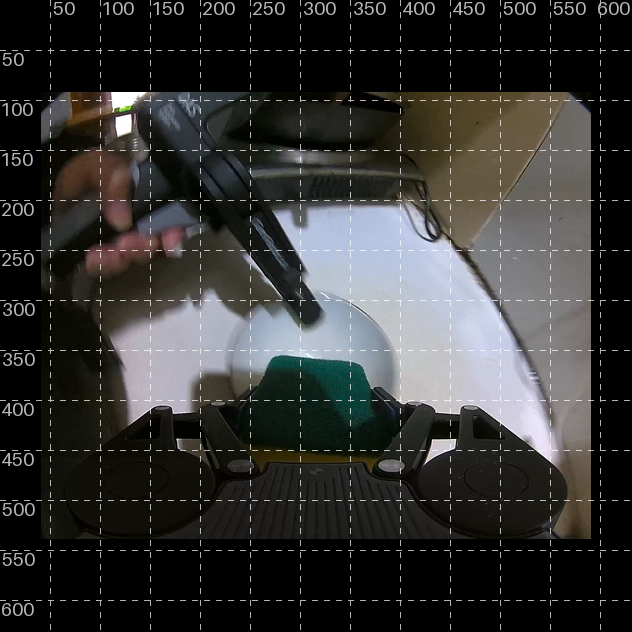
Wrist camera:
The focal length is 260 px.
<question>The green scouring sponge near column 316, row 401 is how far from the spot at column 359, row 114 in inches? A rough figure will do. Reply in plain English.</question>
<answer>A string stretched from the spot at column 359, row 114 to the green scouring sponge near column 316, row 401 would measure 11 inches.</answer>
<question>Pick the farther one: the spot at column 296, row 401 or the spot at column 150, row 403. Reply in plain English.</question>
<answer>Of the spot at column 296, row 401 and the spot at column 150, row 403, the more distant from the viewpoint is the spot at column 150, row 403.</answer>
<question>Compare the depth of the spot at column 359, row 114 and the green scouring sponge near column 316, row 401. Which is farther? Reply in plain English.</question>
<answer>Comparing the green scouring sponge near column 316, row 401 and the spot at column 359, row 114, the more distant object is the spot at column 359, row 114.</answer>
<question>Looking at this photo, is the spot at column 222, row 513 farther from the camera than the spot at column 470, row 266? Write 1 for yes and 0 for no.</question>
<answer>0</answer>
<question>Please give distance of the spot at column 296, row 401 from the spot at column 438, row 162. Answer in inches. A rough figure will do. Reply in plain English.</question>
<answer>The estimated distance from the spot at column 438, row 162 to the spot at column 296, row 401 is 17 inches.</answer>
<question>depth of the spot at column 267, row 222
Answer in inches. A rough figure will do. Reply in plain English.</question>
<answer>Measured from the camera, the spot at column 267, row 222 is 4 inches away.</answer>
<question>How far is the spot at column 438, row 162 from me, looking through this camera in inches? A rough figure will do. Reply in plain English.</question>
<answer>The spot at column 438, row 162 has a depth from the camera of 13 inches.</answer>
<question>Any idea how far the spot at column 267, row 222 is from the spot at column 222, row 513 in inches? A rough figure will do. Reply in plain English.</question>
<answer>The direct distance between the spot at column 267, row 222 and the spot at column 222, row 513 works out to 4 inches.</answer>
